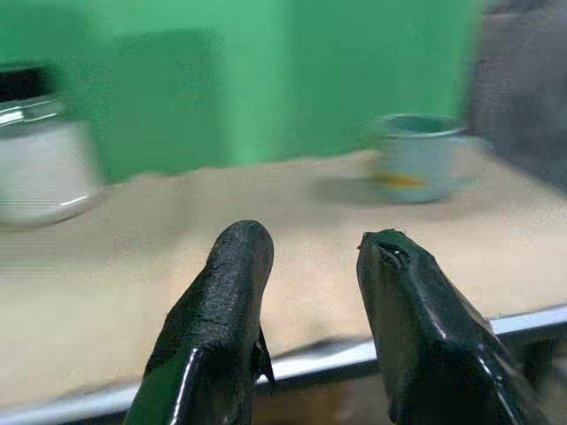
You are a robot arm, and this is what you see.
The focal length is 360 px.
<question>100 cm — is the point at column 232, row 153 closer than that to the camera? Yes or no?</question>
<answer>yes</answer>
<question>Could you work out the distance between the point at column 431, row 226 and the dark lid located at column 21, row 85 in centimetres? A rough figure will do.</question>
<answer>43 cm</answer>
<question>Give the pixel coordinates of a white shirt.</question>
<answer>I can't see the white shirt here.</answer>
<question>If I'm looking through this camera, how far away is the point at column 62, row 334 in centimetres? A rough figure will do.</question>
<answer>26 cm</answer>
